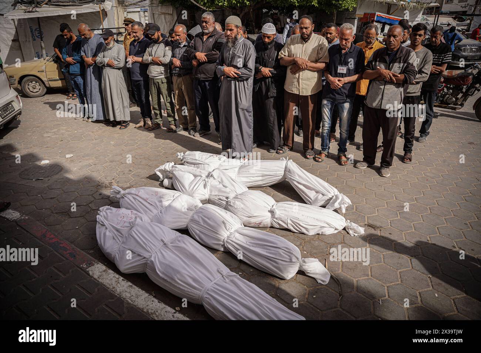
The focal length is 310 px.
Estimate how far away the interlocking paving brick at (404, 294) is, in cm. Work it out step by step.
Endpoints: (388, 296), (418, 297)
Real size ≈ 25.6 cm
Apparent size = √((418 - 388)² + (297 - 296)²) = 30 px
Distance from the camera = focal length × real size / apparent size = 310 × 25.6 / 30 = 264.5 cm
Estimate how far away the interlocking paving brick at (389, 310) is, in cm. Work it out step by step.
Endpoints: (375, 310), (406, 310)
Real size ≈ 25.0 cm
Apparent size = 406 - 375 = 31 px
Distance from the camera = focal length × real size / apparent size = 310 × 25.0 / 31 = 250.0 cm
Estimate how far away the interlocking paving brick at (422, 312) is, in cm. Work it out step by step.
Endpoints: (408, 317), (441, 317)
Real size ≈ 26.0 cm
Apparent size = 441 - 408 = 33 px
Distance from the camera = focal length × real size / apparent size = 310 × 26.0 / 33 = 244.2 cm
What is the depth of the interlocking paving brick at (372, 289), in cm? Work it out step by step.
Endpoints: (356, 288), (385, 288)
Real size ≈ 25.5 cm
Apparent size = 385 - 356 = 29 px
Distance from the camera = focal length × real size / apparent size = 310 × 25.5 / 29 = 272.6 cm
